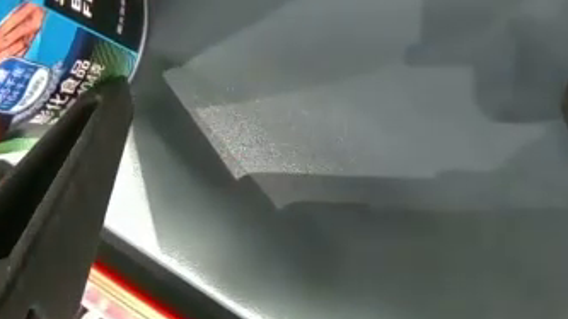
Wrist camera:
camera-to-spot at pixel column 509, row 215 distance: 13 cm
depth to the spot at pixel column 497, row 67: 13 cm
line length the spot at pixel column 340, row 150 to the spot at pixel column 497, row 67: 4 cm
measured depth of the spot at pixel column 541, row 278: 13 cm
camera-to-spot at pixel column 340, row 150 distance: 14 cm
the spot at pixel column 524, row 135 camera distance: 13 cm
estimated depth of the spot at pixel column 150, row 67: 14 cm
